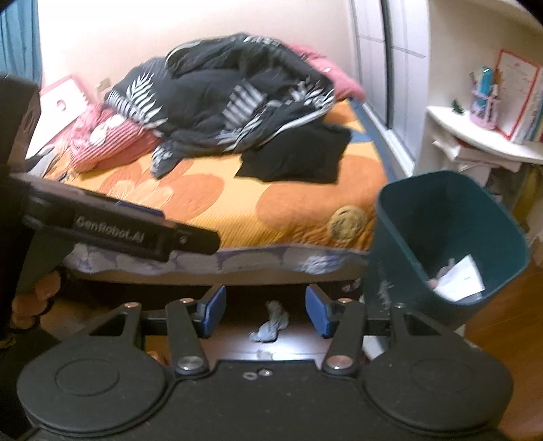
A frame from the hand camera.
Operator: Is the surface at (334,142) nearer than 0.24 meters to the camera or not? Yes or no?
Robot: no
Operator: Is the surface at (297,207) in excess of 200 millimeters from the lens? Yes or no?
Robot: yes
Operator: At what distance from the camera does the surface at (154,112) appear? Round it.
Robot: 63 centimeters
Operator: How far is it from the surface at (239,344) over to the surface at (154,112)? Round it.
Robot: 72 centimeters
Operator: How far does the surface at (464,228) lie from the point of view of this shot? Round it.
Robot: 37 centimeters
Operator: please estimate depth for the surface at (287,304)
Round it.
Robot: 74 centimeters
